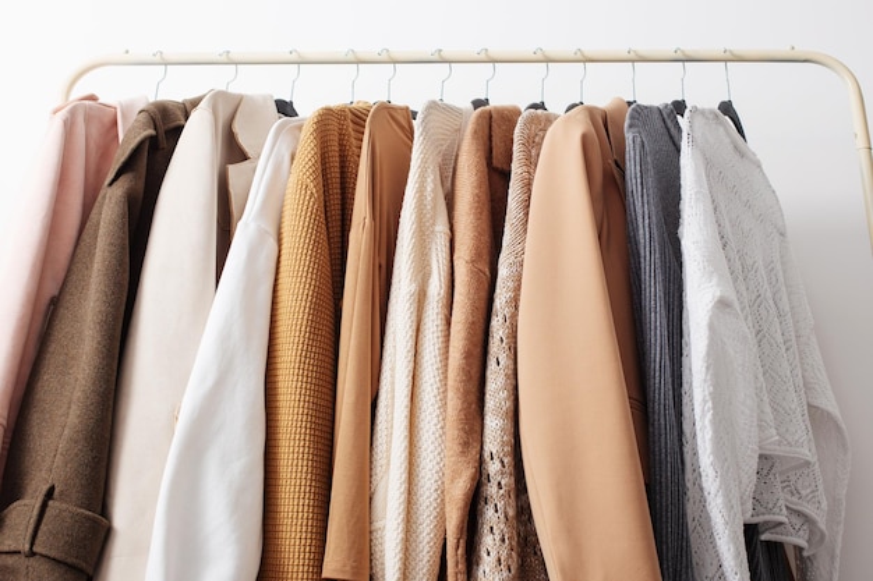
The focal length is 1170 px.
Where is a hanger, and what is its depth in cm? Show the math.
Pixel: (730, 105)
Edge pixels: (725, 49), (745, 140)
Size in the image = √((745 − 725)² + (140 − 49)²) = 93 px
Actual size ≈ 11.9 cm
Depth = focal length × actual size ÷ size in the image = 1170 × 11.9 ÷ 93 = 149.7 cm
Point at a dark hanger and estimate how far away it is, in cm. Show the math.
Pixel: (290, 102)
Edge pixels: (285, 116), (292, 50)
Size in the image = √((292 − 285)² + (116 − 50)²) = 66 px
Actual size ≈ 8.7 cm
Depth = focal length × actual size ÷ size in the image = 1170 × 8.7 ÷ 66 = 154.2 cm
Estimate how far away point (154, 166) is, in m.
1.385
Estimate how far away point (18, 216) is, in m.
1.320
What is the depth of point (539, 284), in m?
1.234
